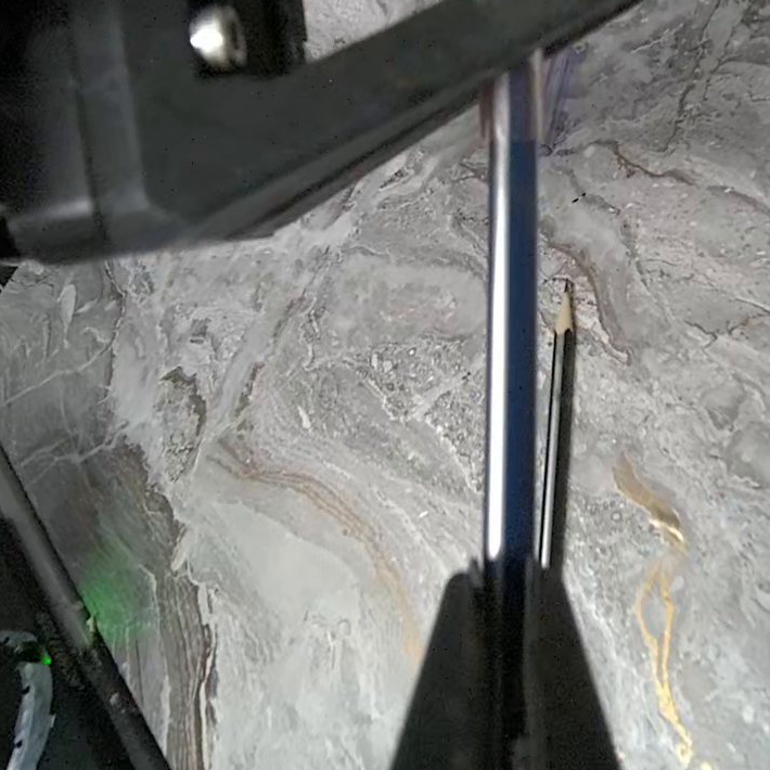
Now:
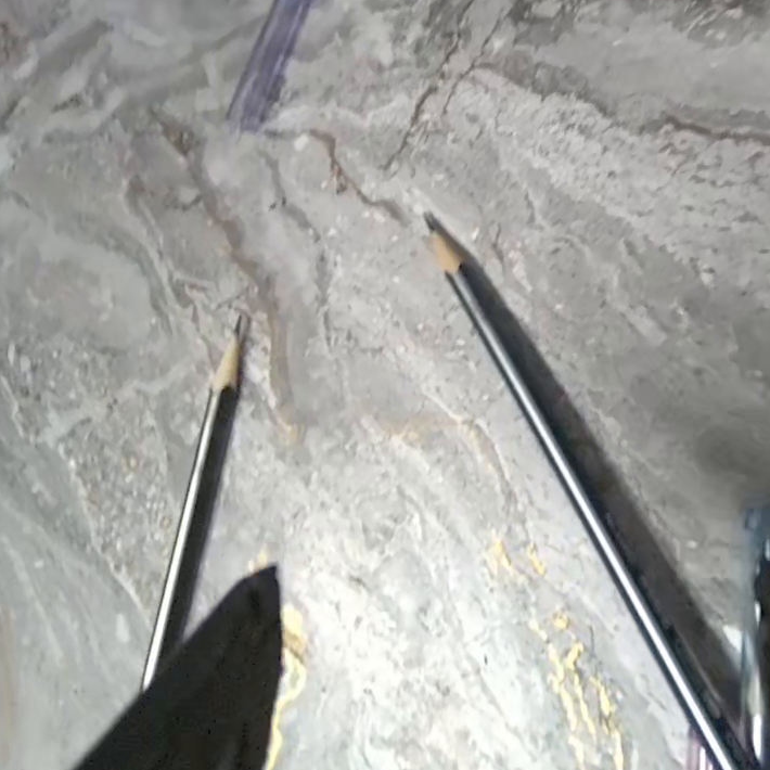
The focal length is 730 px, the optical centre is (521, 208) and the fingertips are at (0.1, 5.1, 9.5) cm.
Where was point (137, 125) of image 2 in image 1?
[452, 176]
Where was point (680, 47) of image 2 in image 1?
out of view
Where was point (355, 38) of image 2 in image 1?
[617, 72]
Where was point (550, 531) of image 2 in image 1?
out of view
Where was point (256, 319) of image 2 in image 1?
[578, 282]
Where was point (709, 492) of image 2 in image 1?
out of view
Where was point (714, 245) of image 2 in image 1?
out of view
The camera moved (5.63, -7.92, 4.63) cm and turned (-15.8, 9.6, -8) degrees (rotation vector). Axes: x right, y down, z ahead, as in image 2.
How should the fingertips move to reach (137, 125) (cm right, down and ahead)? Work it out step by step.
Match in image 1: (452, 176)
Lens distortion: small
Corrected for the turn = (452, 176) rotated by (15.8, -9.6, 8) degrees = (338, -57)
Shift in x = 338 − 137 = 201 px
Pixels from centre = 338 − 521 = -183 px
Depth = (focal length × move right − pixels from centre × move ahead) ÷ shift = (730 × 5.63 − (-183) × 4.63) ÷ 201 = (4109.9 − (-847.29)) ÷ 201 = 4957.19 ÷ 201 = 24.7 cm
Right of the camera ≈ -13.0 cm
Down from the camera ≈ -2.6 cm
From the fingertips = (right, down, depth) − fingertips = (-13.0, -2.6, 24.7) − (0.1, 5.1, 9.5) = (-13.1, -7.7, 15.2) cm
Between the fingers? no
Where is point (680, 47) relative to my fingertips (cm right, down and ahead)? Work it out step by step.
Match in image 1: out of view, so can't triangulate
Depth by eye ≈ 20.1 cm
Right of the camera ≈ 4.4 cm
Down from the camera ≈ -4.2 cm
From the fingertips = (right, down, depth) − fingertips = (4.4, -4.2, 20.1) − (0.1, 5.1, 9.5) = (4.3, -9.3, 10.6) cm
Between the fingers? no
